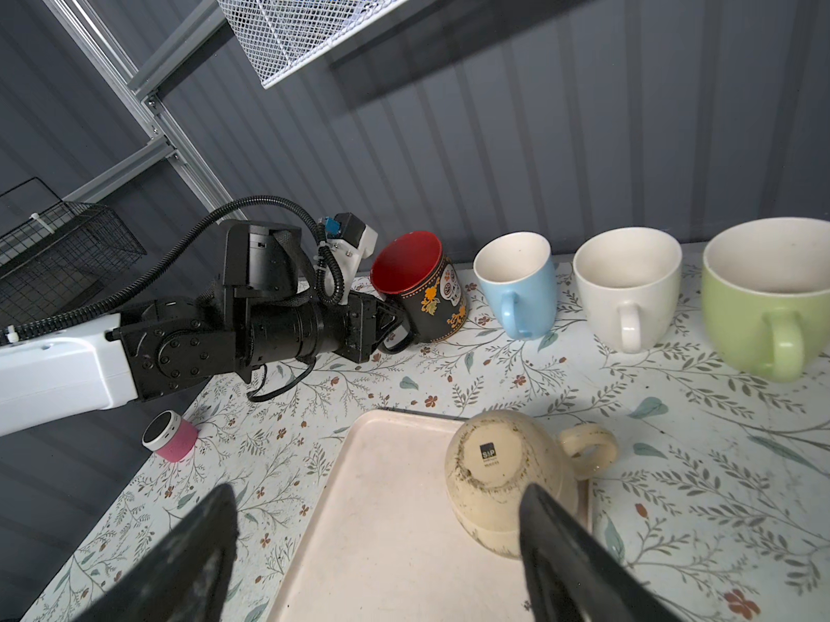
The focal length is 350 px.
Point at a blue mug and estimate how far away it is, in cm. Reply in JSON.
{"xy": [512, 266], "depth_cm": 42.3}
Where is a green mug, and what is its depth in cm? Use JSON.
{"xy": [785, 268], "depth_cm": 28.6}
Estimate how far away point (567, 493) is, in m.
0.248
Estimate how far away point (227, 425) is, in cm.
58.9
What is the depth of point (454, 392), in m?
0.431
